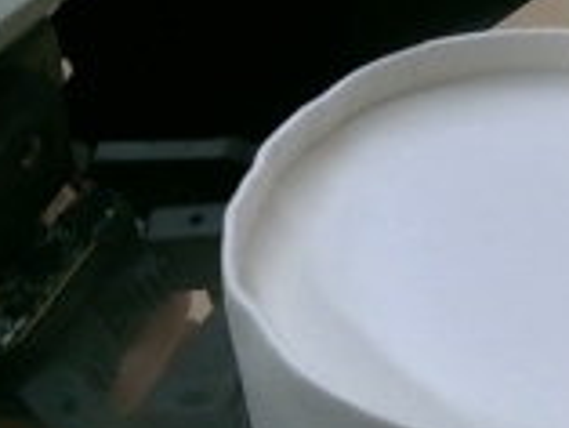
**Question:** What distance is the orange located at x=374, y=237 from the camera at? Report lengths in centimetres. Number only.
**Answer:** not in frame

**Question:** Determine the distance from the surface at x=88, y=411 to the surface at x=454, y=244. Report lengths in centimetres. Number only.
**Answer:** 10.9

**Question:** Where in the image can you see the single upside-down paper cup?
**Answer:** x=563, y=313

